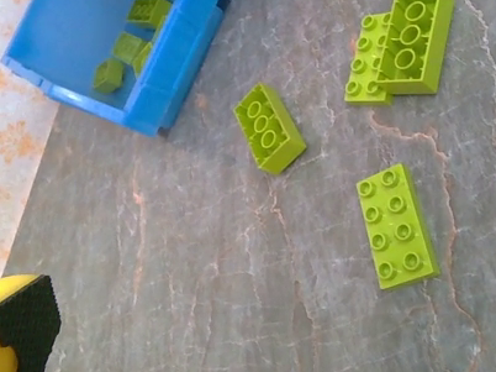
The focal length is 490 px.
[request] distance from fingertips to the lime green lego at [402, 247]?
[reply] 17.9 centimetres.
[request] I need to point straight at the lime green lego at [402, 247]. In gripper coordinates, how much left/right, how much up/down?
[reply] Right 5.9 centimetres; down 10.3 centimetres.
